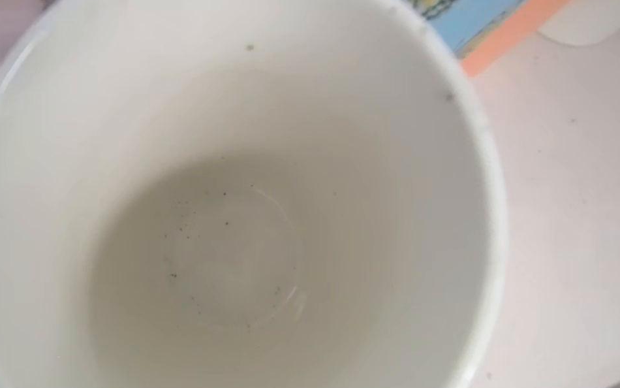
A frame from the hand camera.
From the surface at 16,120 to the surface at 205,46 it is 35 millimeters.
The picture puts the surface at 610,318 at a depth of 260 millimeters.
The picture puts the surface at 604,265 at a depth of 269 millimeters.
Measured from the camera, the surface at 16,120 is 58 millimeters away.
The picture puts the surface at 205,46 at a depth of 79 millimeters.
